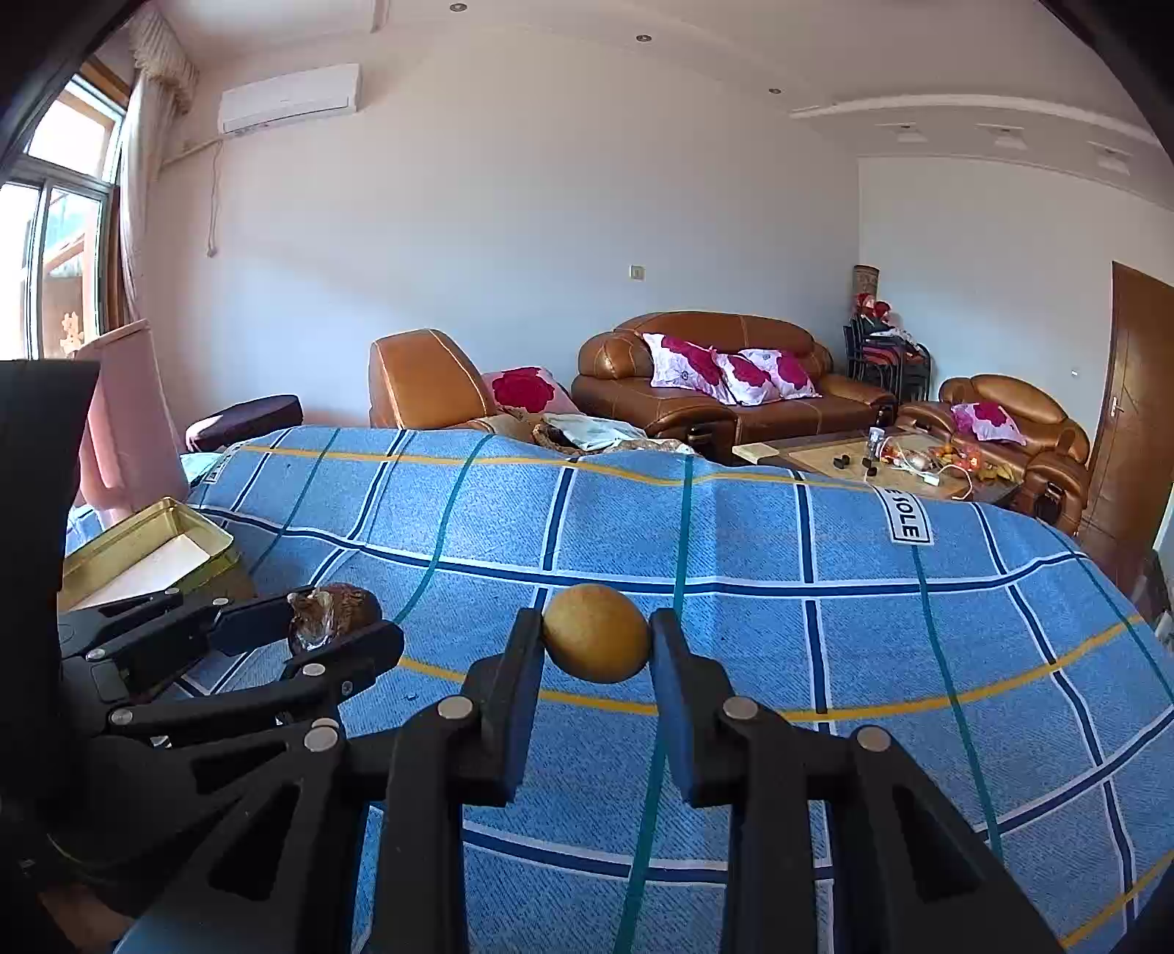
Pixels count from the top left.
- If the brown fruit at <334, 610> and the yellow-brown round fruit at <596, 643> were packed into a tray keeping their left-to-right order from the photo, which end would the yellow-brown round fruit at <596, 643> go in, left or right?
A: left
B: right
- B: right
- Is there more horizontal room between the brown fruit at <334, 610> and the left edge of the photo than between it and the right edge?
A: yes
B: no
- B: no
